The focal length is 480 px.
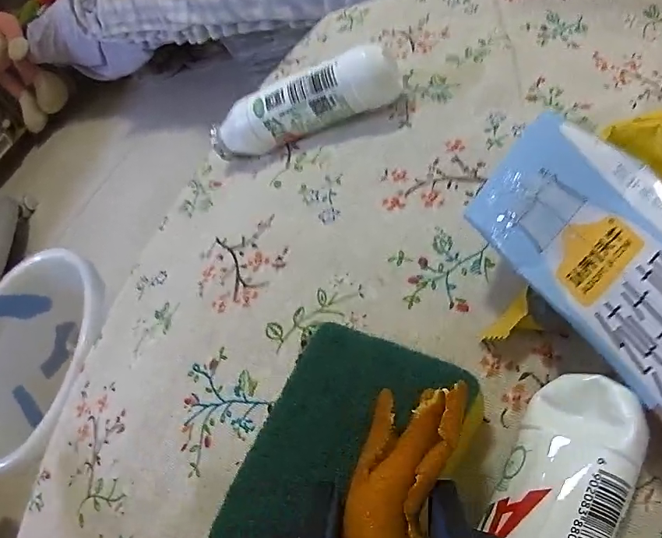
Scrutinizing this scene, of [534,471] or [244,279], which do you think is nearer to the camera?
[534,471]

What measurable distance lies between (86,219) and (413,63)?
0.91 meters

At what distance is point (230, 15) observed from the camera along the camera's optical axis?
0.61m

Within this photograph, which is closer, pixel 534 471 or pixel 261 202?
pixel 534 471

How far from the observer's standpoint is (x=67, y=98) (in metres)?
1.39

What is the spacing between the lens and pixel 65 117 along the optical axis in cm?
147.4

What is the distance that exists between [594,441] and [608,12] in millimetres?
285

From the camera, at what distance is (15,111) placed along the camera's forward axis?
1352mm

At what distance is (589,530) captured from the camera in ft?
0.31

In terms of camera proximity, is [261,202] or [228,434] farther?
[261,202]

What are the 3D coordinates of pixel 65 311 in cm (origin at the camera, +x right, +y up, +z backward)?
(-25.8, -2.7, -41.5)

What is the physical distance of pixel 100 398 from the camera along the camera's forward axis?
0.769 ft

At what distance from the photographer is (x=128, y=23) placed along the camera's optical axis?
2.701 feet

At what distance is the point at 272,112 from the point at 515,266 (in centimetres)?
17.0

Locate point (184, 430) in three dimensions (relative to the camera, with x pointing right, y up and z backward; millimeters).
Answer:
(-66, -67, -195)

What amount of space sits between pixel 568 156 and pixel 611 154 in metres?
0.01

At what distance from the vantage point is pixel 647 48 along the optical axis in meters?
0.23

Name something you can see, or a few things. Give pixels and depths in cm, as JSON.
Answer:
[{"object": "green sponge", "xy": [306, 434], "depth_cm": 14.1}, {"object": "orange peel", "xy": [396, 489], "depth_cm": 10.7}]
